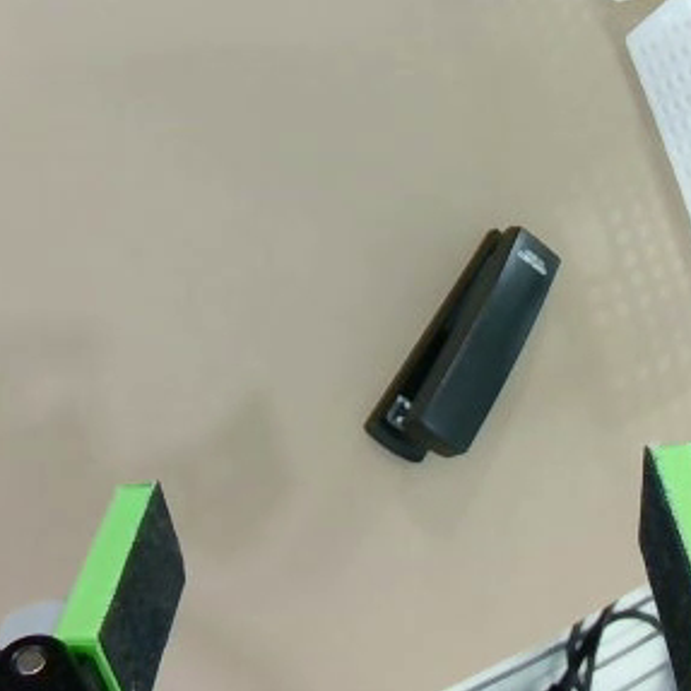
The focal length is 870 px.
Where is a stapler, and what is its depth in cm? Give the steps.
Position in the image: (468, 345)
Opposite edges: (402, 459), (541, 242)
Span in pixels = √((541 − 402)² + (459 − 242)²) = 258 px
Physical span ≈ 12.1 cm
Distance = focal length × physical span ÷ span in pixels = 870 × 12.1 ÷ 258 = 40.8 cm
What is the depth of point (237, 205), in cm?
40.6
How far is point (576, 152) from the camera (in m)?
0.457
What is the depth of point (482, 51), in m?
0.451
